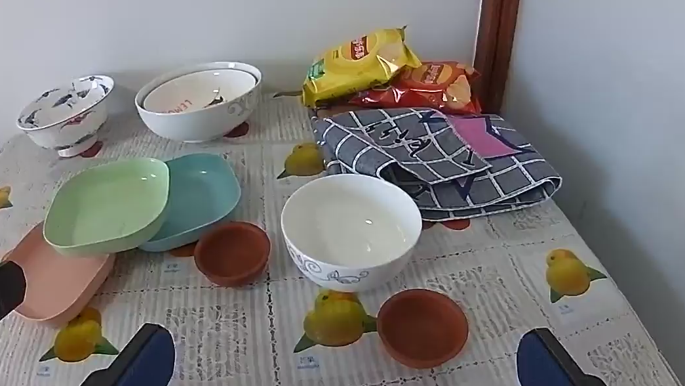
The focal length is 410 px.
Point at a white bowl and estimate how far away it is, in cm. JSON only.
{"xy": [351, 230], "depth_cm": 39.5}
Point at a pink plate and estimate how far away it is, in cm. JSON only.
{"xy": [59, 283], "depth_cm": 33.9}
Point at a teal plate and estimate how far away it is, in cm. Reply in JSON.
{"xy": [205, 188], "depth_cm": 46.4}
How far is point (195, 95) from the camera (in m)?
0.620
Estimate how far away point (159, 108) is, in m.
0.572
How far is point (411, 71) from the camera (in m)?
0.608
